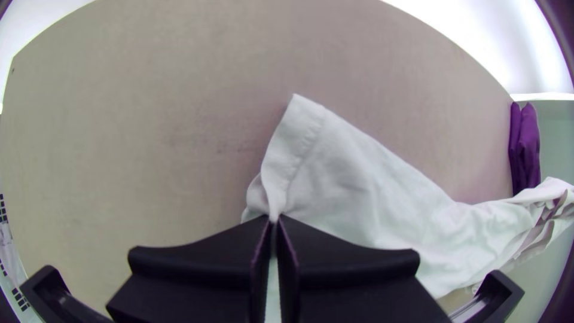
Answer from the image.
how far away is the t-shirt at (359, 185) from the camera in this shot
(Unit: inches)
Roughly 4.5 in
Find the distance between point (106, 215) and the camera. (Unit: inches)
Roughly 4.2 in
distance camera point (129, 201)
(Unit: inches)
Roughly 4.3 in
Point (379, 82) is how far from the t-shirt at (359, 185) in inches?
Roughly 3.3 in
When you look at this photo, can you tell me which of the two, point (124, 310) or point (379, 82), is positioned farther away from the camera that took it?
Point (379, 82)
